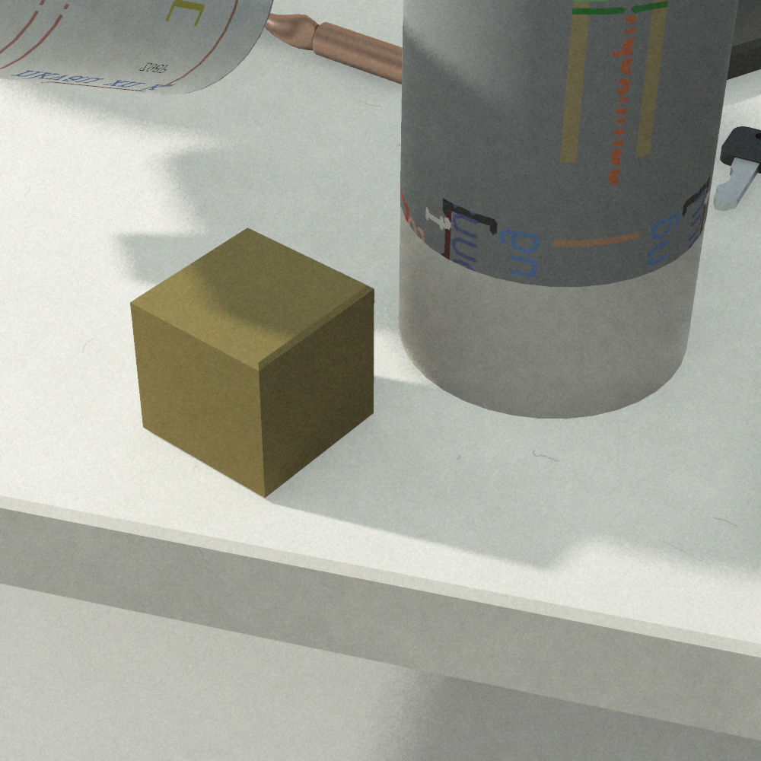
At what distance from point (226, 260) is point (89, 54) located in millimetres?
59

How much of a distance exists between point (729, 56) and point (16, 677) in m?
1.230

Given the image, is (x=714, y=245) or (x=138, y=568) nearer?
(x=138, y=568)

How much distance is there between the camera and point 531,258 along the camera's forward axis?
0.398 meters

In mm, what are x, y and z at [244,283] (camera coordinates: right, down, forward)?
(-32, -23, 402)

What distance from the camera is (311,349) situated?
1.287ft

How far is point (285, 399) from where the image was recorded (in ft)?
1.287

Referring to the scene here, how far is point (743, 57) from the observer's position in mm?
556

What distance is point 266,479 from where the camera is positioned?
0.400 metres

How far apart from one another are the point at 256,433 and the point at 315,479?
2.5 centimetres

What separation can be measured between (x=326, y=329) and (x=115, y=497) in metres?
0.064

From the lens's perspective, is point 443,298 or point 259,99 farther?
point 259,99

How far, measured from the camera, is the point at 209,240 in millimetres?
487

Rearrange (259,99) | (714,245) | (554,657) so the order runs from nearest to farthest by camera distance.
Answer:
(554,657) → (714,245) → (259,99)

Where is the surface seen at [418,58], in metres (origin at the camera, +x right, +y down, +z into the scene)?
(0.008, -0.073, 0.390)

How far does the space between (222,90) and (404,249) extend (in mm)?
148

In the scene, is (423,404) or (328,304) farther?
(423,404)

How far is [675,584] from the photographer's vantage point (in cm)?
38.3

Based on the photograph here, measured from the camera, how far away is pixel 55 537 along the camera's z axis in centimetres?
40.5

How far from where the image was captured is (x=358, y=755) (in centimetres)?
144.6

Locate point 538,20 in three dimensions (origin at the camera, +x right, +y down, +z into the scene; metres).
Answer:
(0.033, -0.075, 0.361)

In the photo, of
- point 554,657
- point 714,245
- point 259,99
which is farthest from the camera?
point 259,99

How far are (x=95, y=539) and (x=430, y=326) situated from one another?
0.318 feet
